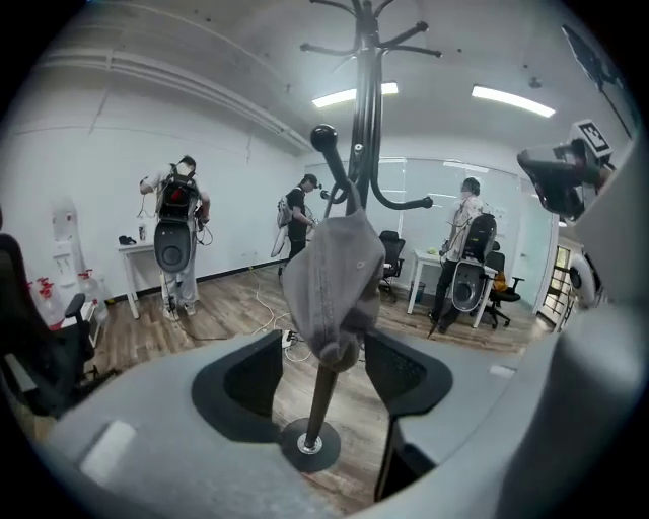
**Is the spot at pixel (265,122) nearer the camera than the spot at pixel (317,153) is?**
Yes.

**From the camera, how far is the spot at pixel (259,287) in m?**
2.22

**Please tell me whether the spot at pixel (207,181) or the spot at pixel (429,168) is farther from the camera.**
spot at pixel (429,168)

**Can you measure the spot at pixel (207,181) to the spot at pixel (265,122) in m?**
1.44

